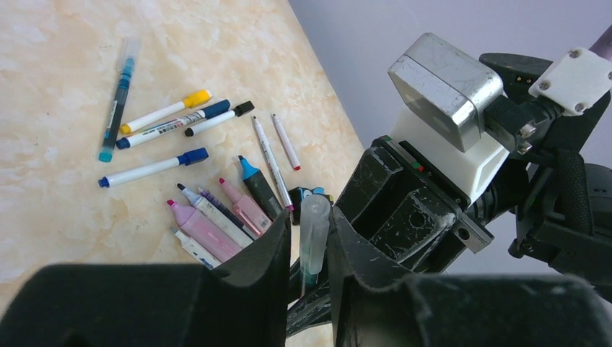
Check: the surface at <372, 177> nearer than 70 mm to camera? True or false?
false
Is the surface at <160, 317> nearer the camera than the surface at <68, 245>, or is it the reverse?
the surface at <160, 317>
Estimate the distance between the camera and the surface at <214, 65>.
400 mm
